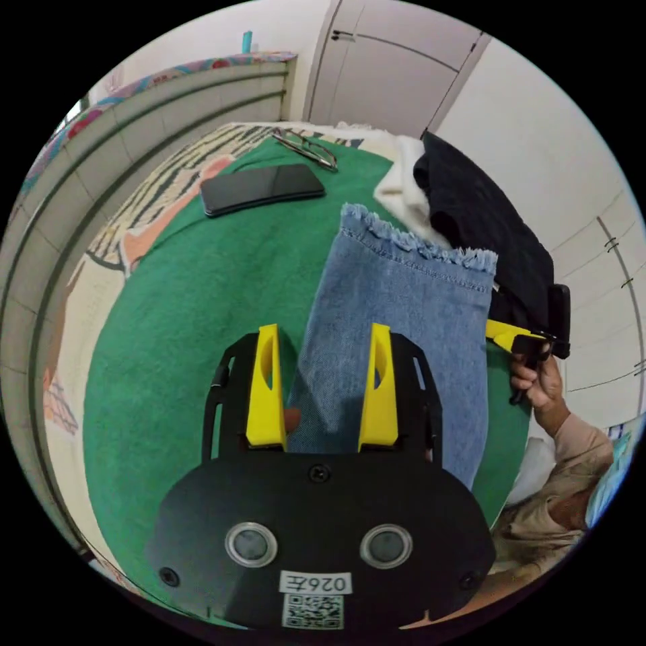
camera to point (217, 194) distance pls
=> 0.190 metres
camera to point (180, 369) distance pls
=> 0.143 metres
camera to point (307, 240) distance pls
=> 0.212 metres
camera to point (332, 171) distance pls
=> 0.262 metres
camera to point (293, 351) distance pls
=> 0.175 metres
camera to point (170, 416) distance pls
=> 0.129 metres
